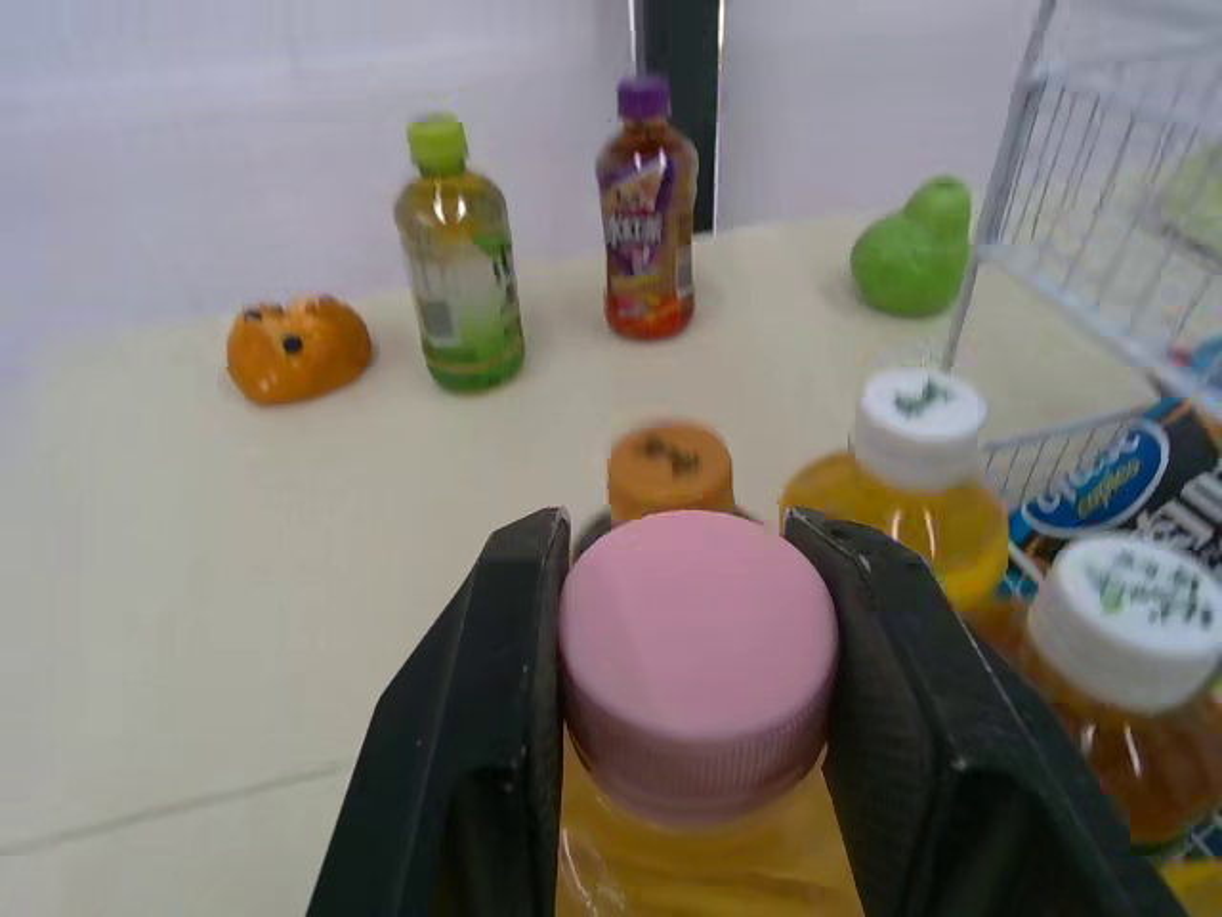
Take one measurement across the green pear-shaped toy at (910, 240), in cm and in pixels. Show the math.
Actual size: about 7.6 cm
Edge pixels: (907, 316), (912, 197)
Size in the image = sqrt((912 - 907)^2 + (316 - 197)^2) = 119 px
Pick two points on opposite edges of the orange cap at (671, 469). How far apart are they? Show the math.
Actual size: about 2.8 cm
Edge pixels: (608, 475), (730, 464)
Size in the image = sqrt((730 - 608)^2 + (475 - 464)^2) = 122 px
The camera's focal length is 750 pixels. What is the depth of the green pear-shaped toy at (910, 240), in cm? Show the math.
Distance = focal length * actual size / size in the image = 750 * 7.6 / 119 = 47.9 cm
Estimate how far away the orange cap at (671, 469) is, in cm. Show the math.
Distance = focal length * actual size / size in the image = 750 * 2.8 / 122 = 17.2 cm
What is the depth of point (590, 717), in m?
0.074
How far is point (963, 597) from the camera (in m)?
0.188
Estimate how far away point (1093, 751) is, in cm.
14.7
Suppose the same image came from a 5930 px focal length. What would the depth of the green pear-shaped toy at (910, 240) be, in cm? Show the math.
Distance = focal length * actual size / size in the image = 5930 * 7.6 / 119 = 378.7 cm
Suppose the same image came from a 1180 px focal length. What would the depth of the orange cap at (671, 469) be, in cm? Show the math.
Distance = focal length * actual size / size in the image = 1180 * 2.8 / 122 = 27.1 cm
